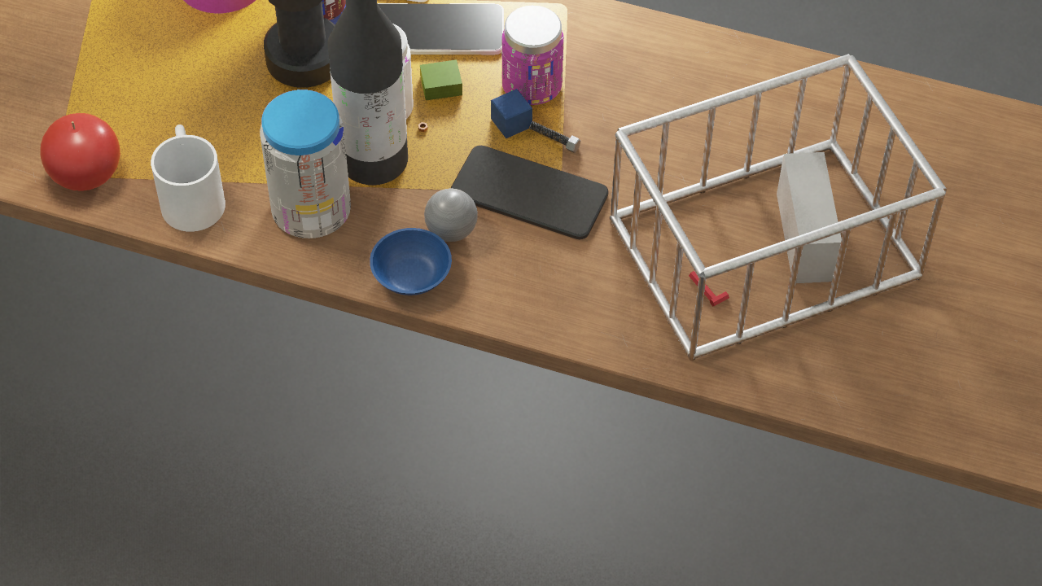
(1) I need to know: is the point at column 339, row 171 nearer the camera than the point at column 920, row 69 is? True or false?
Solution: true
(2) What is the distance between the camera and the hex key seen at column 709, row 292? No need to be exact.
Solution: The z-distance from the camera to the hex key seen at column 709, row 292 is 213 centimetres.
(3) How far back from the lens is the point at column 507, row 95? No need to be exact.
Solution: The range from the camera to the point at column 507, row 95 is 225 centimetres.
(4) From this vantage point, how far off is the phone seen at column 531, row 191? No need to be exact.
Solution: The camera is separated from the phone seen at column 531, row 191 by 221 centimetres.
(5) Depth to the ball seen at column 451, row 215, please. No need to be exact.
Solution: From the viewpoint of this photo, the ball seen at column 451, row 215 is 213 centimetres away.
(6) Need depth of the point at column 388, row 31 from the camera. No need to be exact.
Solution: From the lens, the point at column 388, row 31 is about 207 centimetres away.
